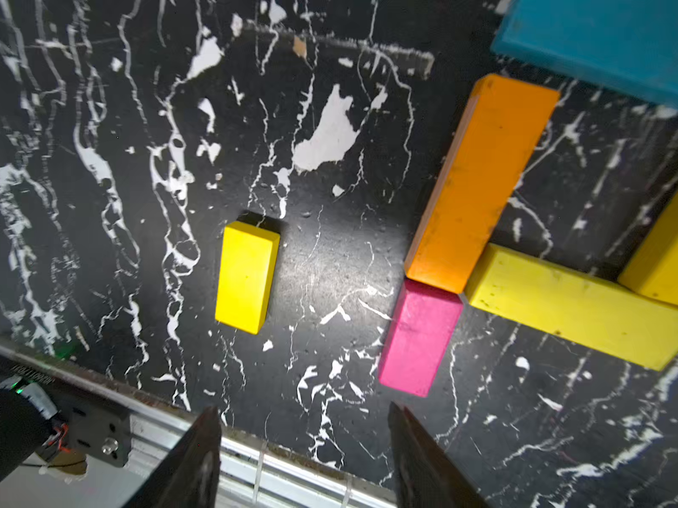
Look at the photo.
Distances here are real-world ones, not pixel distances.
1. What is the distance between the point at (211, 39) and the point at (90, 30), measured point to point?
Roughly 2.9 inches in a straight line.
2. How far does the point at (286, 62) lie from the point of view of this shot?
Its depth is about 5.5 inches.
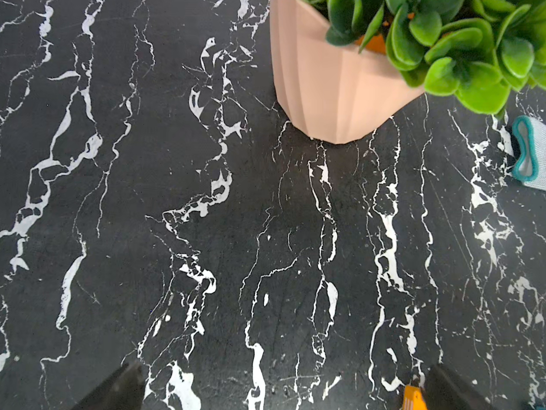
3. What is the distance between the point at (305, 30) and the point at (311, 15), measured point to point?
Roughly 0.4 inches in a straight line.
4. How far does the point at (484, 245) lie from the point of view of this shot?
Its depth is about 10.1 inches.
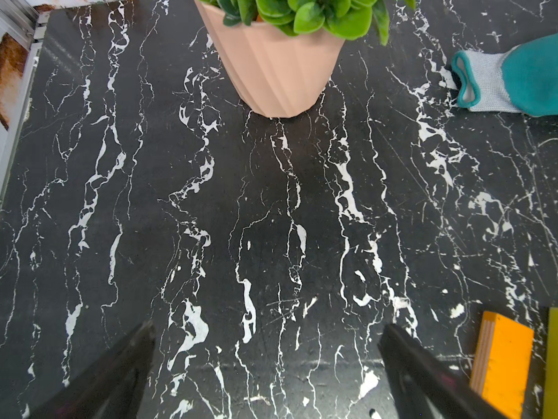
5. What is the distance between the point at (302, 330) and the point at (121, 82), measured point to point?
Roughly 13.6 inches in a straight line.
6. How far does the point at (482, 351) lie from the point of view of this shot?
Its depth is about 7.9 inches.
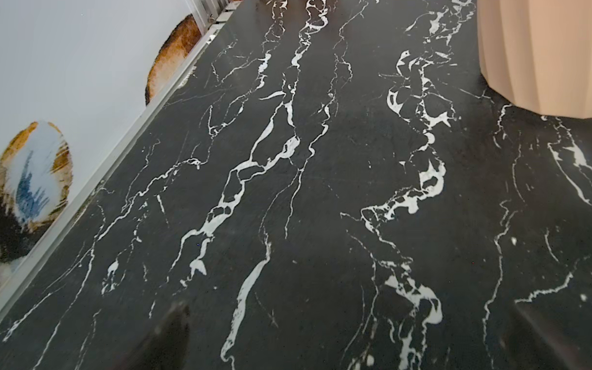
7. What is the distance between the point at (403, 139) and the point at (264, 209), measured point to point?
Roughly 4.1 inches in a straight line.
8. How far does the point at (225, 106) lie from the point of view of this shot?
Its depth is about 11.6 inches.
